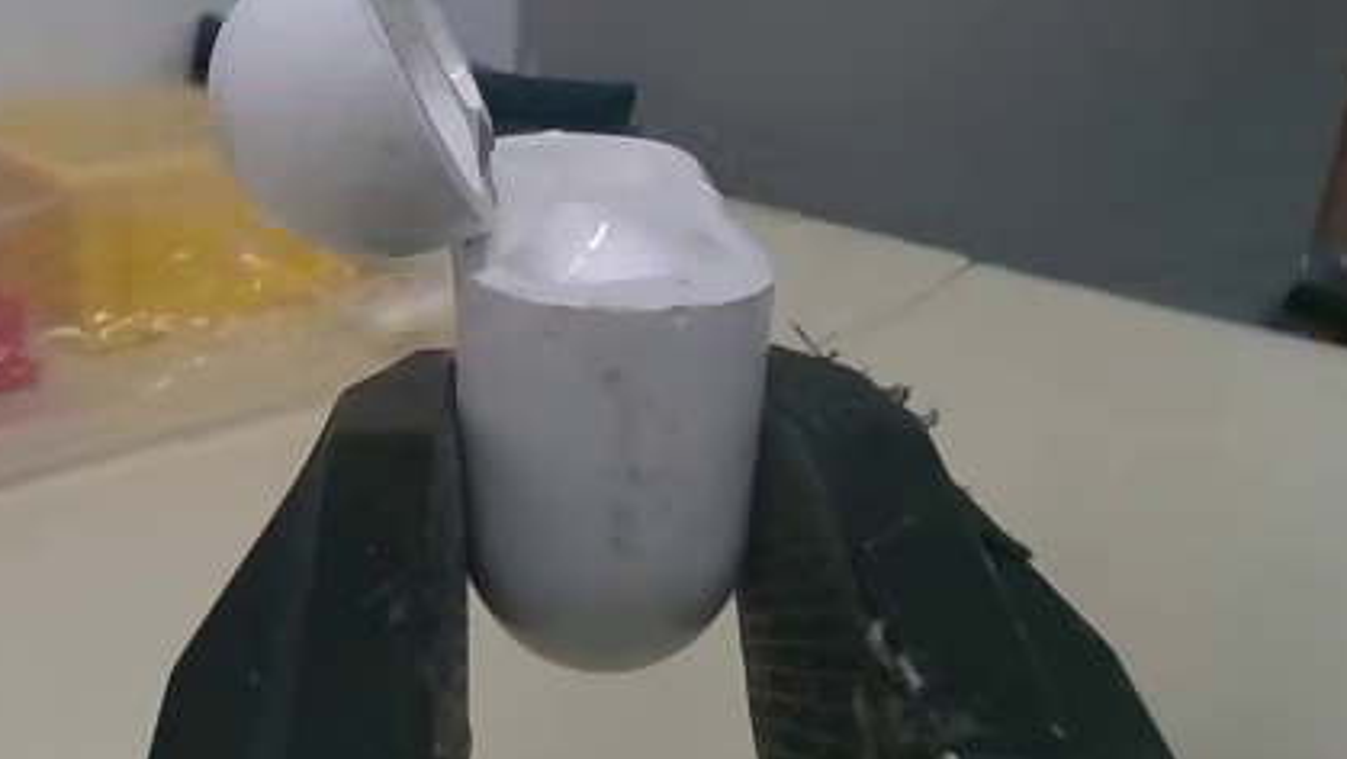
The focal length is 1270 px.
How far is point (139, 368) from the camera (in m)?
0.459
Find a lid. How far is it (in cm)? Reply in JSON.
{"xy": [352, 117], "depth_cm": 7.4}
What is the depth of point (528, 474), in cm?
7.8
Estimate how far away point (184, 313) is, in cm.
48.7
